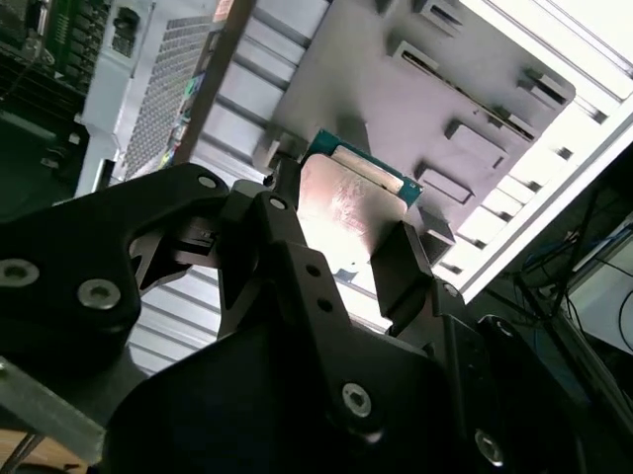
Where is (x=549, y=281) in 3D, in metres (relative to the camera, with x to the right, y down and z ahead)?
(0.825, 0.169, 1.368)

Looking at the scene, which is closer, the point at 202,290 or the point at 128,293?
the point at 128,293

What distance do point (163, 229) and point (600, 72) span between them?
1.277 feet

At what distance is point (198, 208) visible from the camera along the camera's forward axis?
103mm

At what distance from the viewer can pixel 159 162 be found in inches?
12.98

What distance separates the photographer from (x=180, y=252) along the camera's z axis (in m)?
0.107

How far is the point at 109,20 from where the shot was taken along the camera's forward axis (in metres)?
0.173

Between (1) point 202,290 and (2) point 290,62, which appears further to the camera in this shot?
(1) point 202,290

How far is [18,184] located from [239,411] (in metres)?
0.313

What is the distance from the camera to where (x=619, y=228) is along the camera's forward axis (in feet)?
3.464

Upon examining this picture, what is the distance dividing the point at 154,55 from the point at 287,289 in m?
0.171

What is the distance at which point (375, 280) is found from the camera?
0.506ft

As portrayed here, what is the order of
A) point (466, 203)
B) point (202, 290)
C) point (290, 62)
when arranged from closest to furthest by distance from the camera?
1. point (290, 62)
2. point (466, 203)
3. point (202, 290)

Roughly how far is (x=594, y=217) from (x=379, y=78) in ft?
4.282

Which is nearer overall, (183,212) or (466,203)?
(183,212)

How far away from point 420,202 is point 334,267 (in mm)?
256

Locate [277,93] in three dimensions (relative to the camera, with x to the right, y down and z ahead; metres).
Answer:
(-0.034, -0.126, 0.349)

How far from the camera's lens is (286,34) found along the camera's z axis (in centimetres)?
32.4

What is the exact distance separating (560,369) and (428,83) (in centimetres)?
179.0

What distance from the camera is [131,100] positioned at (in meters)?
0.197

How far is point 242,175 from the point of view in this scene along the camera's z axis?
0.391 m

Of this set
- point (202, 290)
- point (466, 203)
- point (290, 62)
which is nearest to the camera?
point (290, 62)

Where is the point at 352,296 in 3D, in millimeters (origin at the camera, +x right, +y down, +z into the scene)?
(44, 75, 466)
